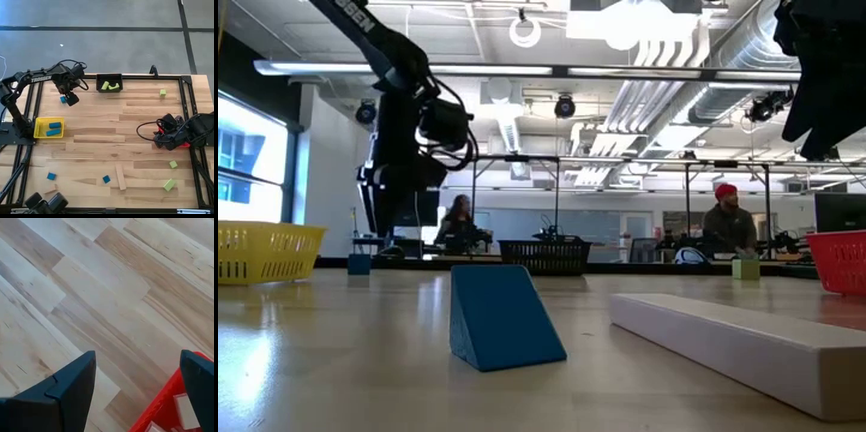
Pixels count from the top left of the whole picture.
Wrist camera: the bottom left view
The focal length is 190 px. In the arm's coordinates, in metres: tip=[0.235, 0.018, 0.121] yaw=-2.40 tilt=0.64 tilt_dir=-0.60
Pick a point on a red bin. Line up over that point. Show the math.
Red bin: at (169, 402)
Where the gripper would land: (149, 368)
Gap right in the image ≈ 0.020 m
Gap up in the image ≈ -0.036 m
Image right, in the arm's axes = (cos(yaw), sin(yaw)) = (cos(-2.40), sin(-2.40)) = (-0.737, -0.675)
Image up, in the arm's axes = (-sin(yaw), cos(yaw)) = (0.675, -0.737)
Move = gap right * image right + gap up * image up = 0.020 * (-0.737, -0.675) + (-0.036) * (0.675, -0.737) = (-0.039, 0.013) m
Goal = tip + move = (0.235, 0.018) + (-0.039, 0.013) = (0.196, 0.031) m
Length of the move = sqrt((-0.039)^2 + 0.013^2) = 0.041 m
Lined up to begin with (within 0.02 m)? 0.041 >= 0.02, so no
